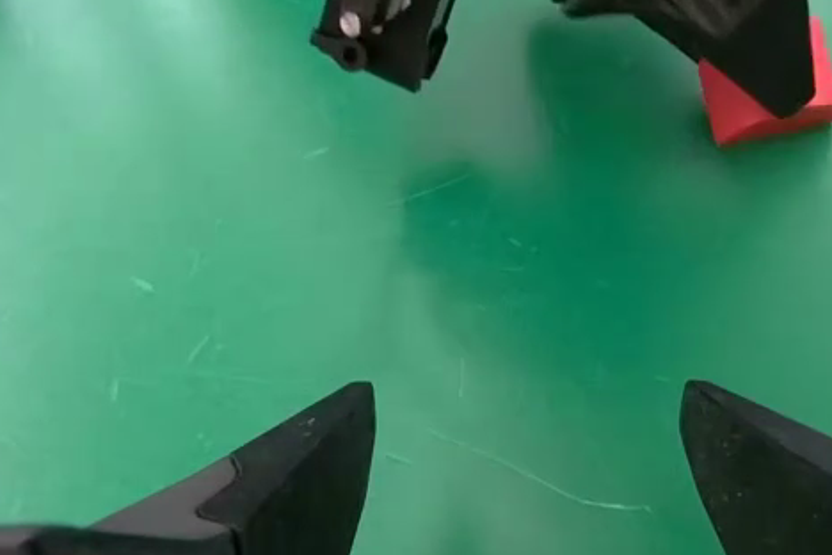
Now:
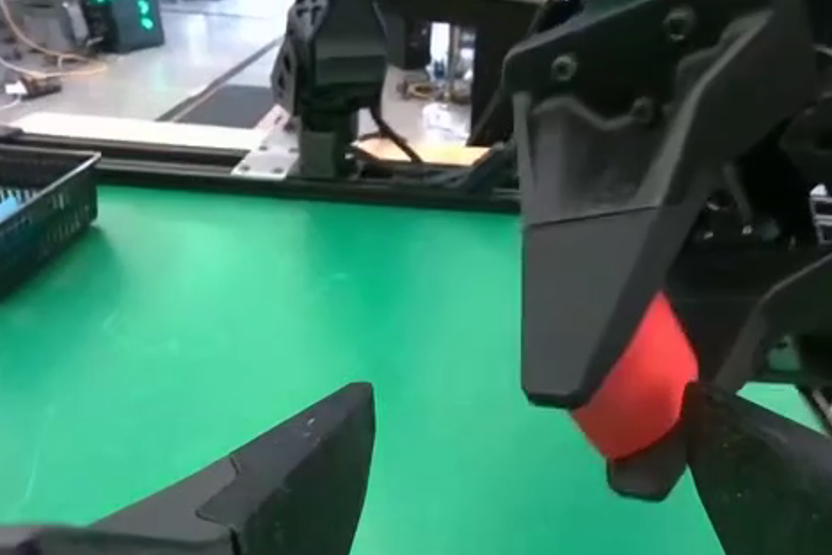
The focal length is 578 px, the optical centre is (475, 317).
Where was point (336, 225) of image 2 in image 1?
out of view
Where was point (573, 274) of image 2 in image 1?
moved
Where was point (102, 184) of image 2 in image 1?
out of view
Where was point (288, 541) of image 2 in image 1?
on the gripper
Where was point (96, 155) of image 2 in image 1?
out of view
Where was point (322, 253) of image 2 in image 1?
out of view
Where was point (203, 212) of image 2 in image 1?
out of view
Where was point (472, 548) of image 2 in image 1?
[355, 137]
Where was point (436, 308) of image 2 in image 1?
out of view
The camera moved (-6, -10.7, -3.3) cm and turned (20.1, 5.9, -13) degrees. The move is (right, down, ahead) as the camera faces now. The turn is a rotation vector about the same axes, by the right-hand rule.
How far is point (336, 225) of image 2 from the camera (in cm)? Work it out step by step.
Same point in image 1: out of view, so can't triangulate
Depth ≈ 49.9 cm
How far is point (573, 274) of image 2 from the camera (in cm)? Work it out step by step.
Same point in image 1: it moved, so can't triangulate
Depth ≈ 9.5 cm
